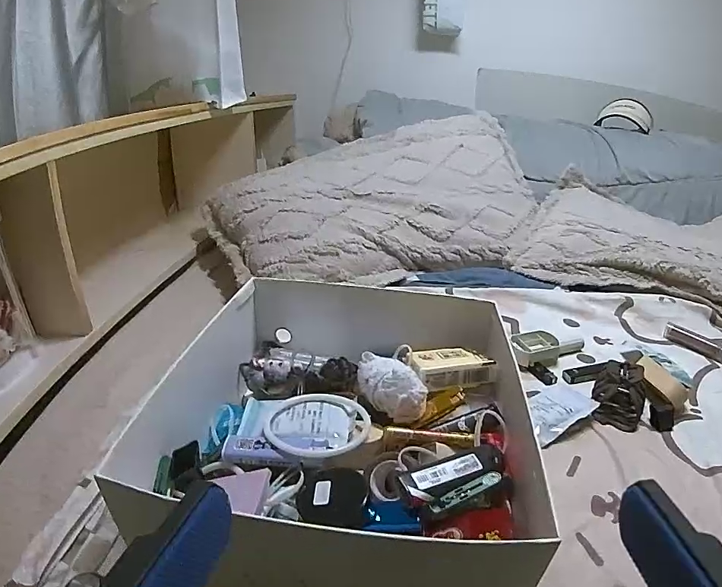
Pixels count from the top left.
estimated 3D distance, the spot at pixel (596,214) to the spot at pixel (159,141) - 1.057 m
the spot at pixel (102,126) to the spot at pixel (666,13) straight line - 1.524 m
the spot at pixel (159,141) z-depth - 1.109 m
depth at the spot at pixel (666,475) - 0.345 m
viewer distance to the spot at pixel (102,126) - 0.569 m
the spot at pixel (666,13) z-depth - 1.046 m
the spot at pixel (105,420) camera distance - 0.449 m
